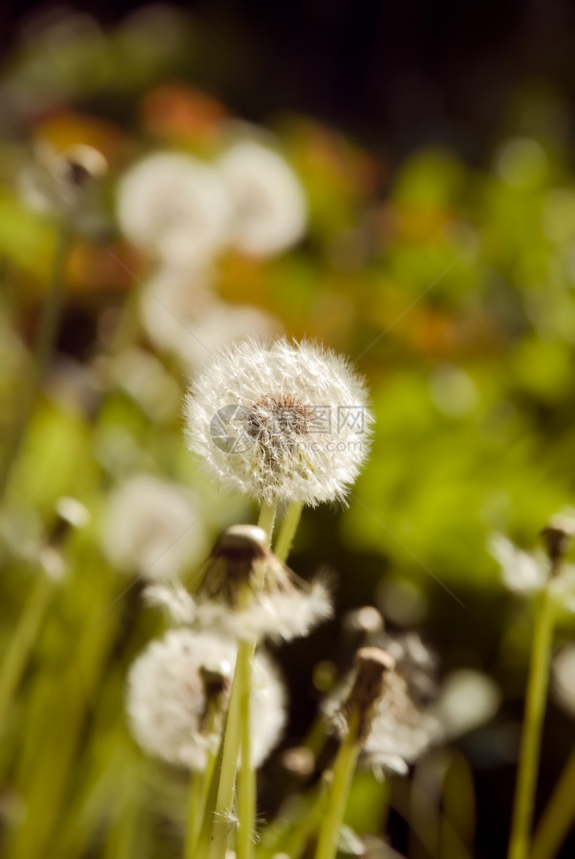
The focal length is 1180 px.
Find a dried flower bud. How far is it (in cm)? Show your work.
Pixel: (239, 563)
Endpoints: (207, 597), (267, 534)
Apparent span = sqrt((267 - 207)^2 + (597 - 534)^2) = 87 px
Actual span: about 1.9 cm
Depth = focal length * actual span / apparent span = 1180 * 1.9 / 87 = 25.8 cm
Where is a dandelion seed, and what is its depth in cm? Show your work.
Pixel: (279, 422)
Endpoints: (188, 394), (367, 448)
Apparent span = sqrt((367 - 188)^2 + (448 - 394)^2) = 187 px
Actual span: about 4.6 cm
Depth = focal length * actual span / apparent span = 1180 * 4.6 / 187 = 29.0 cm
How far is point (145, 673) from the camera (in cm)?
34.0
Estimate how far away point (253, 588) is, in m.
0.256
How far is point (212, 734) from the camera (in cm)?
28.8
